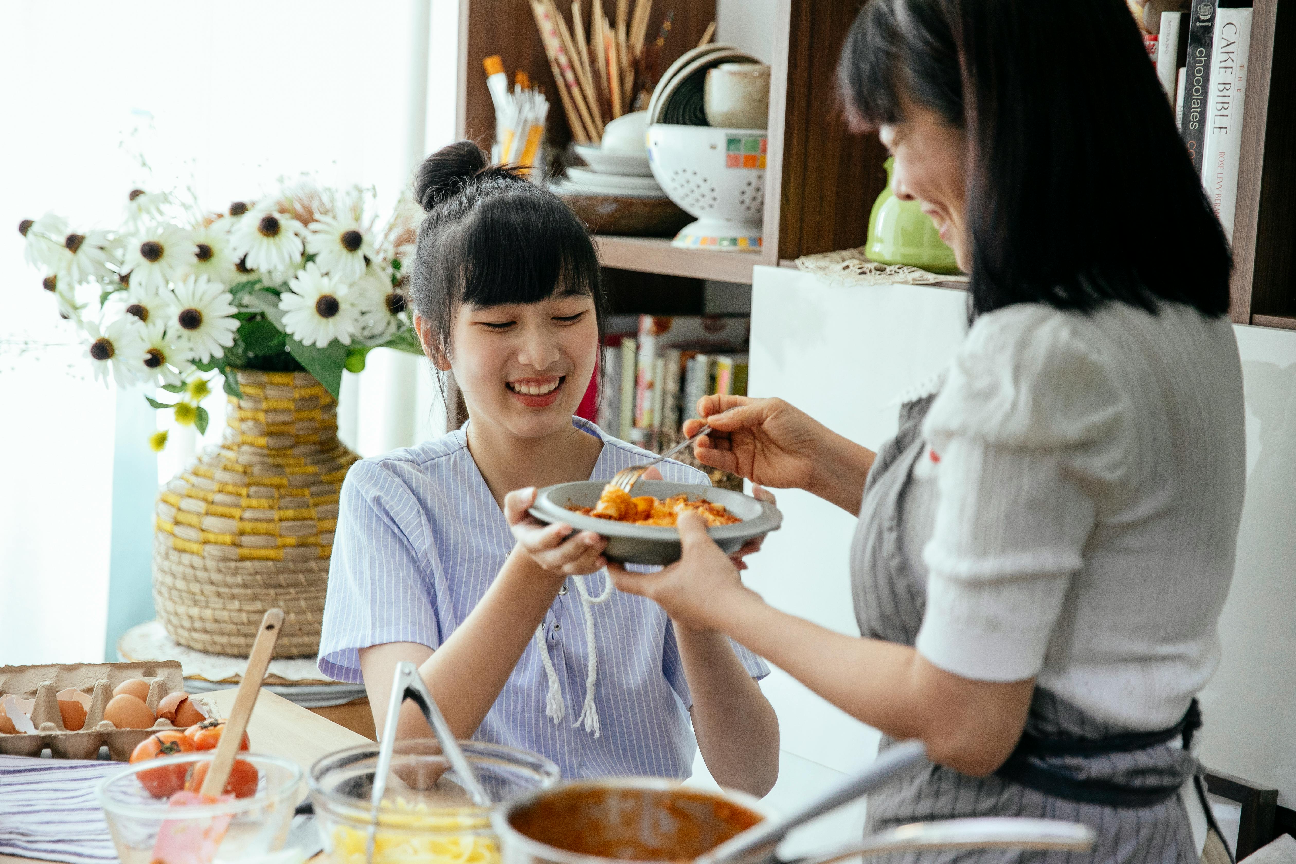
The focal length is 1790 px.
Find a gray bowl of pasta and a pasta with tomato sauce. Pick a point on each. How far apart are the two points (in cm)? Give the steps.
Gray bowl of pasta: pixel (655, 535), depth ≈ 140.0 cm
Pasta with tomato sauce: pixel (653, 509), depth ≈ 152.6 cm
Gap in the image plane ≈ 1.5 cm
Depth gap = 152.6 - 140.0 = 12.6 cm
Straight-line distance = √(gap in the image plane² + depth gap²) = √(1.5² + 12.6²) = 12.7 cm
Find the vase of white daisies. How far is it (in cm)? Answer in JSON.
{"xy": [267, 364], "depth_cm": 217.8}
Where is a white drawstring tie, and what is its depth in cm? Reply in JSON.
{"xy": [592, 662], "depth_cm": 173.9}
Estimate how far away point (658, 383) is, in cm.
238.7
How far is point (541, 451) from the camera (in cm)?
183.1
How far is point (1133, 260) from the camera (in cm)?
132.6
